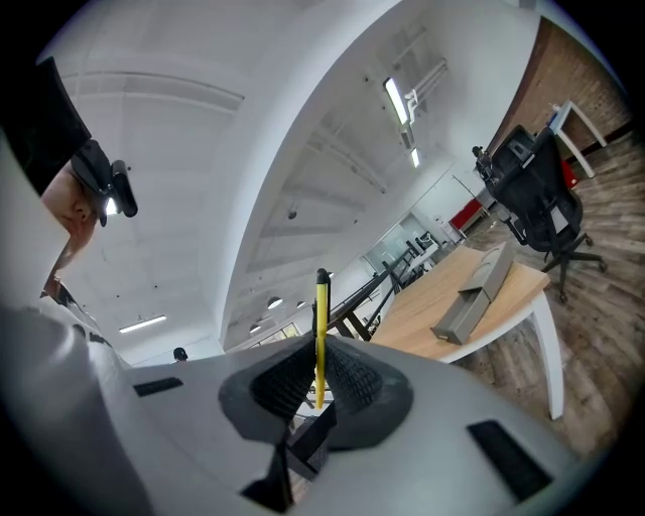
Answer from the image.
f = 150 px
> Does the spot at (254,338) lie farther from the camera than the spot at (436,212)? Answer yes or no.
Yes.
> How far off is the spot at (380,135) from whoever took this picture? (Unit: feet)
~9.9 ft.
> How much more distant from the viewpoint is the spot at (457,243) than the spot at (316,176)? (Unit: feet)
~2.7 ft.
> Estimate how far from the lens the spot at (445,359) is. (Unit: feet)
~1.0 ft.
